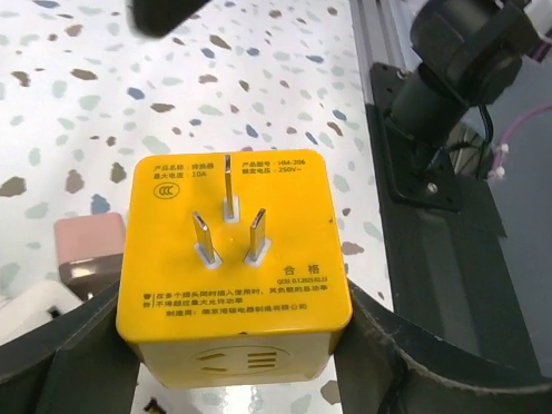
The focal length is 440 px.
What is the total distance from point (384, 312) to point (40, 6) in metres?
0.435

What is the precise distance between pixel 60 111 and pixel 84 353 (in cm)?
29.3

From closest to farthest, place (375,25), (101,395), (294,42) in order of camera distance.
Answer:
(101,395) < (294,42) < (375,25)

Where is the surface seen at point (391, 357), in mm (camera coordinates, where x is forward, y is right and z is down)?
(80, 21, 28)

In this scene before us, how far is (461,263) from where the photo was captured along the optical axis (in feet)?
1.188

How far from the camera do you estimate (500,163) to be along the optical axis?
0.458 meters

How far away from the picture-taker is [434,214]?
38.8 centimetres

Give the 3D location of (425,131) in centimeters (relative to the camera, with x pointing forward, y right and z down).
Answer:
(41.1, 14.0, -7.0)

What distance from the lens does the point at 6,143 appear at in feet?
0.978

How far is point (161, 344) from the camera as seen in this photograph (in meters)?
0.105

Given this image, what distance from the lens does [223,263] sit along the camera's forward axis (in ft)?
0.373

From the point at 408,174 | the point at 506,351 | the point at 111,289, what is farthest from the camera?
the point at 408,174

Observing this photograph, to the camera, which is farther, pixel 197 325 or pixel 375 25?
pixel 375 25

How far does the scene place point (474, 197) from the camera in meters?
0.417

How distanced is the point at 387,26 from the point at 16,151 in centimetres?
48.1

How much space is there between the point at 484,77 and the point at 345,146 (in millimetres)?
128

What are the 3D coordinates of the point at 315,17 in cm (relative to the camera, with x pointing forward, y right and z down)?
(54.3, 4.9, -23.6)

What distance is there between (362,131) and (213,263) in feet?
1.137

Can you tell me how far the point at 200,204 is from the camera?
12.4 centimetres

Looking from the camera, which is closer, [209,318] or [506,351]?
[209,318]

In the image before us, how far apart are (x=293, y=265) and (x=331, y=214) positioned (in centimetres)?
2.0

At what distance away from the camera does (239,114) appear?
393 millimetres

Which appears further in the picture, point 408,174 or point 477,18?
point 408,174
